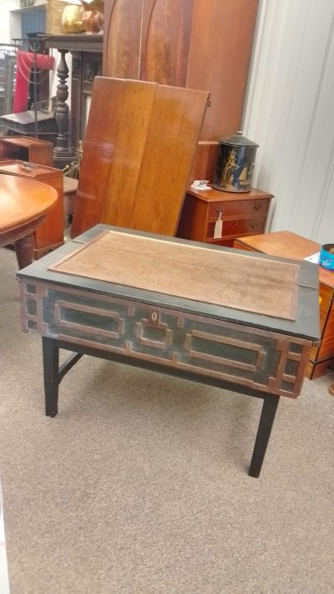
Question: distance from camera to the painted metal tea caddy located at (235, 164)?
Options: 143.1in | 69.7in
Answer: 143.1in

